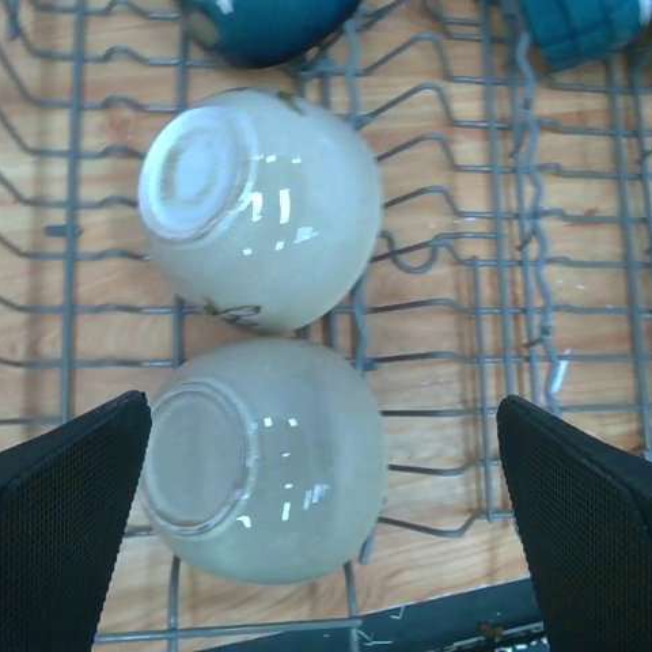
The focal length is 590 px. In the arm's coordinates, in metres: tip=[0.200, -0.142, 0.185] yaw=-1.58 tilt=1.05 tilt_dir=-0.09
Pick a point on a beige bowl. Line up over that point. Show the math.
Beige bowl: at (266, 472)
Spot straight below the gripper: (289, 414)
Error right in the image ≈ -0.009 m
Error up in the image ≈ -0.021 m
Image right, in the arm's axes = (cos(yaw), sin(yaw)) = (cos(-1.58), sin(-1.58)) = (-0.009, -1.000)
Image up, in the arm's axes = (-sin(yaw), cos(yaw)) = (1.000, -0.009)
Move = error right * image right + error up * image up = -0.009 * (-0.009, -1.000) + (-0.021) * (1.000, -0.009) = (-0.021, 0.009) m
Goal = tip + move = (0.200, -0.142) + (-0.021, 0.009) = (0.179, -0.133) m
Distance to move = sqrt((-0.021)^2 + 0.009^2) = 0.023 m
Lined up before moving (within 0.02 m)? 0.023 >= 0.02, so no
